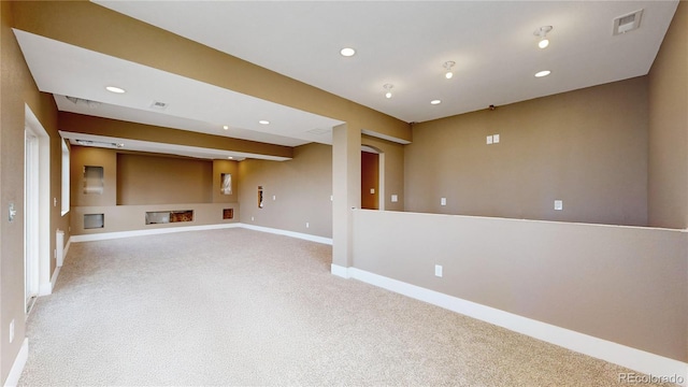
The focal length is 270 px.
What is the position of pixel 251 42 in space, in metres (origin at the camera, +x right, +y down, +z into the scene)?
(-0.88, -1.44, 2.59)

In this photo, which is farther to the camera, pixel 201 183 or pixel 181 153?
pixel 201 183

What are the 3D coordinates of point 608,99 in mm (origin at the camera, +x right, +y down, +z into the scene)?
(3261, -1157, 3354)

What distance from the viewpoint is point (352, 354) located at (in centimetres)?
221

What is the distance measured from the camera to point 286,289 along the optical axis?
364cm

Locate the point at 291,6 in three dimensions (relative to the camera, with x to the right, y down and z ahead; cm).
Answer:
(-40, -143, 208)

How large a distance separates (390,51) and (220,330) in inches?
124

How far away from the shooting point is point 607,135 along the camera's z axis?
11.1 ft

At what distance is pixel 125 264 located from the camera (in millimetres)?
4809

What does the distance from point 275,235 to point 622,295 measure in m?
7.19

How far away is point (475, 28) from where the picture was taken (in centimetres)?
233

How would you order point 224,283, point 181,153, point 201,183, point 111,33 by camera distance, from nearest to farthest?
point 111,33, point 224,283, point 181,153, point 201,183

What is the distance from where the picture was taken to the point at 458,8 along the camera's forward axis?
209 cm

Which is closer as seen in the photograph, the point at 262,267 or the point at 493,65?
the point at 493,65

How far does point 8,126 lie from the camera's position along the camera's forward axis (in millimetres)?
1786

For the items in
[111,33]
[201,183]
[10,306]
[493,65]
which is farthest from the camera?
[201,183]

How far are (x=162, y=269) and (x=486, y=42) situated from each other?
215 inches

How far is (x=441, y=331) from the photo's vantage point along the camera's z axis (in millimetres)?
2596

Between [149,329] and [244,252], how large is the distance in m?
3.29

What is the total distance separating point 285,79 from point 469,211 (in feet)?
11.6

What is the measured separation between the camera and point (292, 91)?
340 cm

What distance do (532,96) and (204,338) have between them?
16.1 ft
